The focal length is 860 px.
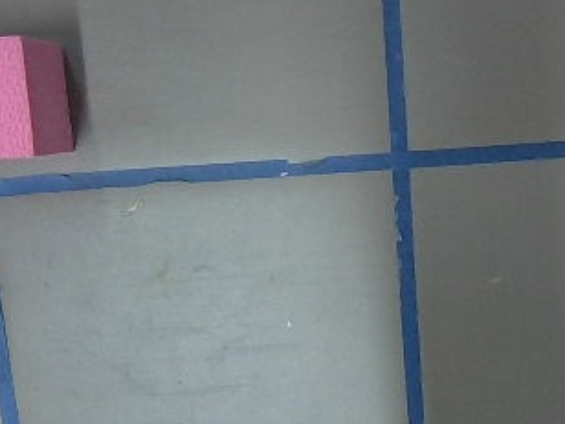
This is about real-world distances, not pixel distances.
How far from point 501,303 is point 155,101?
22.8 cm

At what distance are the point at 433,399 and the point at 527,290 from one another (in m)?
0.085

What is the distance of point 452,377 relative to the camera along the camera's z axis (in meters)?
0.498

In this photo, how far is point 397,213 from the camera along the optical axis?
487 mm

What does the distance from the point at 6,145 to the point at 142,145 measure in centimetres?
7.8

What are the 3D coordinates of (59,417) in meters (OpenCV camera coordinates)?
(-0.132, 0.123, 0.526)

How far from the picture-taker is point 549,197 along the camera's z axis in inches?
18.75

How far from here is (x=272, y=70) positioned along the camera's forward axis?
0.482 meters

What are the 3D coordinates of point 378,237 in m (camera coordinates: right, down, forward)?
(0.055, 0.015, 0.490)

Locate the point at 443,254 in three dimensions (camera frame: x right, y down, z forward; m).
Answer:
(0.092, 0.024, 0.488)

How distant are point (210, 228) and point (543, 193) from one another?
0.192 m

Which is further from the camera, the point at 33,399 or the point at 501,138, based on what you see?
the point at 33,399

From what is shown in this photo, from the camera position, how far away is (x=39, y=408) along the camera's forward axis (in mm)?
527

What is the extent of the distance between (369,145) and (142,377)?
191 mm

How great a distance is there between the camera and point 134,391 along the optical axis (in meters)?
0.519

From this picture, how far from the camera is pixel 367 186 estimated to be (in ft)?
1.596

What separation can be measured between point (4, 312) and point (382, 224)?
8.89 inches

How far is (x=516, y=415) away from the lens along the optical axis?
1.633 feet

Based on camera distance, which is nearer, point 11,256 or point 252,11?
point 252,11

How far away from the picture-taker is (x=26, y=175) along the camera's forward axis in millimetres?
505
